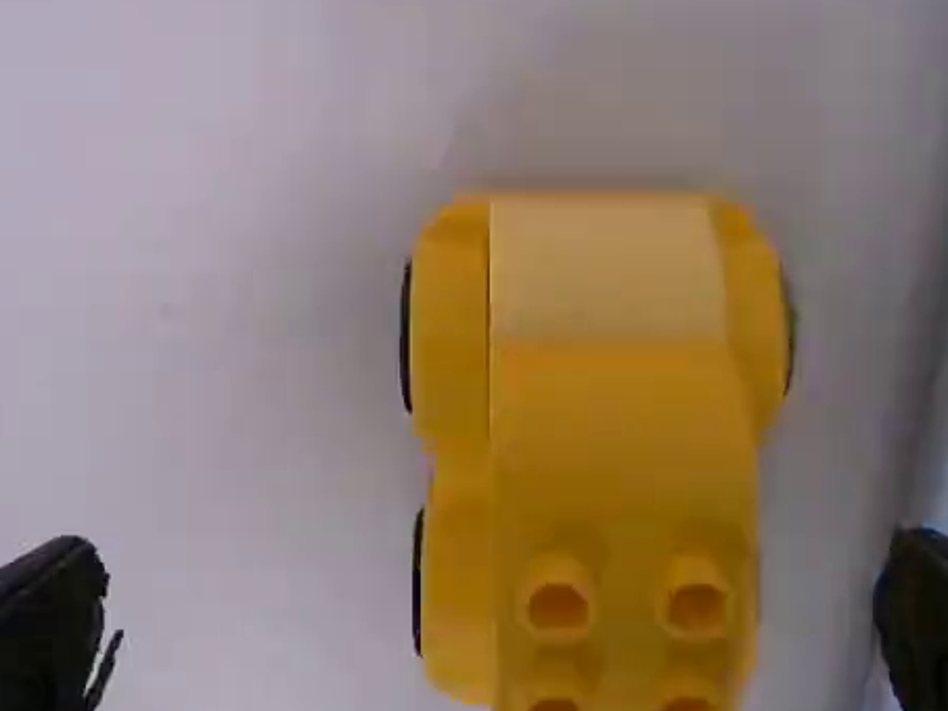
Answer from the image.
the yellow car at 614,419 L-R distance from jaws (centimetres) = 1.4 right
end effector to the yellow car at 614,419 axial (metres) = 0.009
